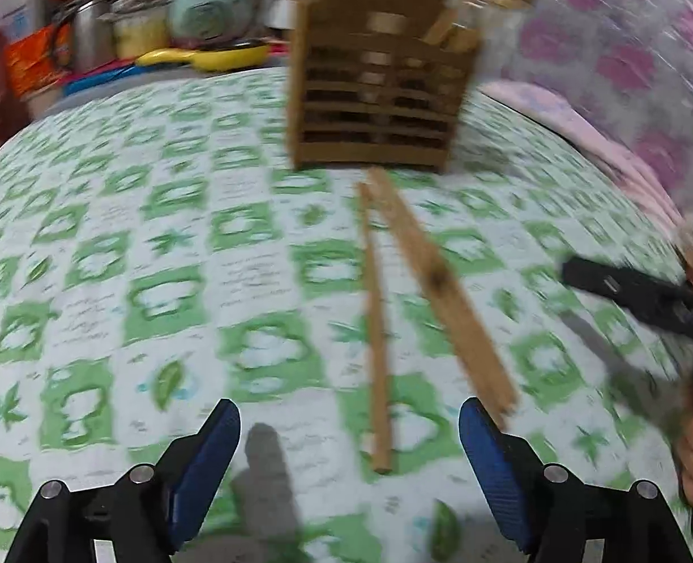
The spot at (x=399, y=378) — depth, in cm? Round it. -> 15 cm
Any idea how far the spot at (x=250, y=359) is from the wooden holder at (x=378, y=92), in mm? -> 209 mm
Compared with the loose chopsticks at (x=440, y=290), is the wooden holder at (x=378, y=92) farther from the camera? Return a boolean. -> True
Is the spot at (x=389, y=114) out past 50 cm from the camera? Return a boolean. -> False
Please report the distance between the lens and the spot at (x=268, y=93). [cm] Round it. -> 41 cm
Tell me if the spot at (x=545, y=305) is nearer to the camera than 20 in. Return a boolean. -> True
